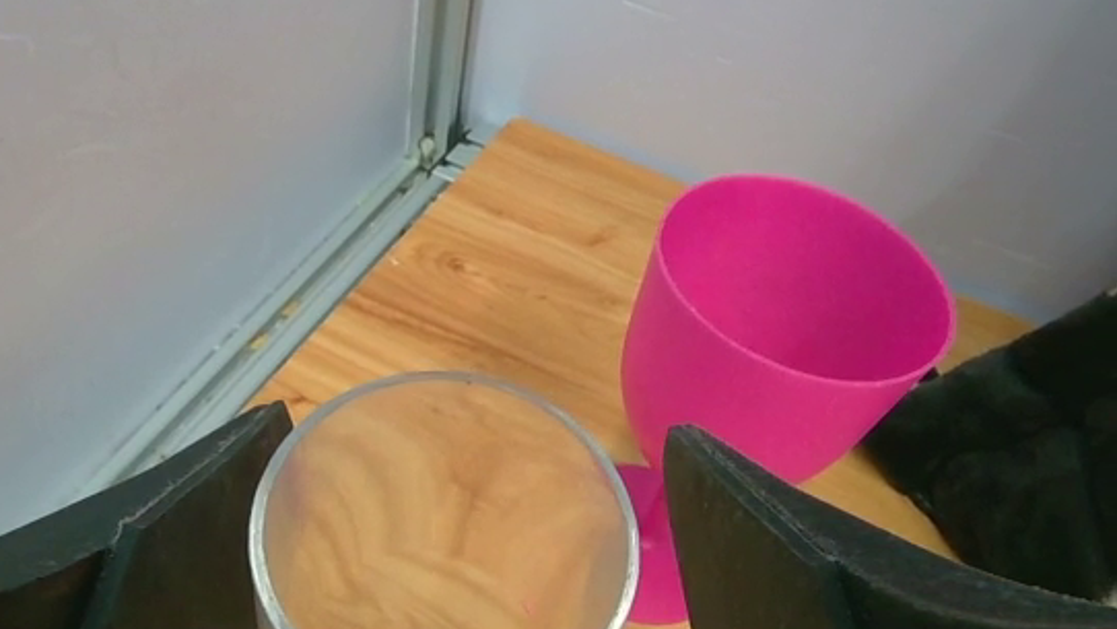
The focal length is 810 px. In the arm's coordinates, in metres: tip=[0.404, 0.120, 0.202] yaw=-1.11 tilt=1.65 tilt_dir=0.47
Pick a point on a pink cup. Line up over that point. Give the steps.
Pink cup: at (788, 314)
Where the gripper would land: (474, 437)
Gap right in the image ≈ 0.112 m
Gap up in the image ≈ 0.109 m
Image right, in the arm's axes = (cos(yaw), sin(yaw)) = (cos(-1.11), sin(-1.11)) = (0.445, -0.896)
Image up, in the arm's axes = (-sin(yaw), cos(yaw)) = (0.896, 0.445)
Move = gap right · image right + gap up · image up = 0.112 · (0.445, -0.896) + 0.109 · (0.896, 0.445) = (0.148, -0.052) m
Target = tip + move = (0.404, 0.120) + (0.148, -0.052) = (0.552, 0.068) m
Length of the move = √(0.148² + (-0.052)²) = 0.157 m
Lined up already (within 0.02 m)? 0.157 ≥ 0.02, so no
